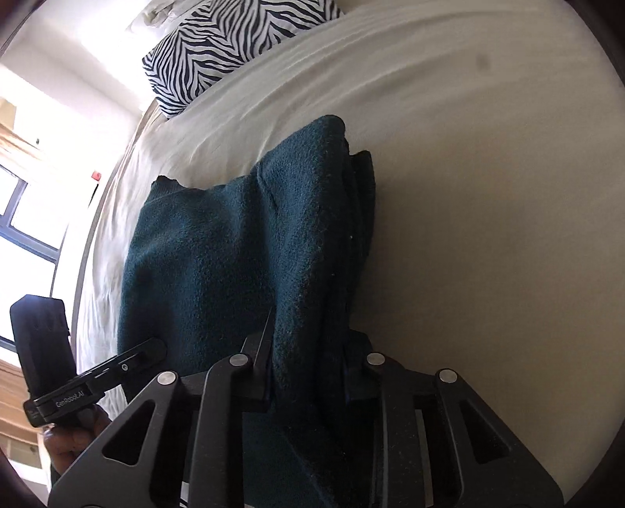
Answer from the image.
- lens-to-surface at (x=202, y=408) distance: 53 mm
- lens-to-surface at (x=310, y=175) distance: 118 mm
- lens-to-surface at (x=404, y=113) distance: 176 mm
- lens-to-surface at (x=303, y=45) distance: 322 mm
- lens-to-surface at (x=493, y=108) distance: 134 mm
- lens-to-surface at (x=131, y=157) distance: 675 mm
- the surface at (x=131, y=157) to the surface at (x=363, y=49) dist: 859 mm
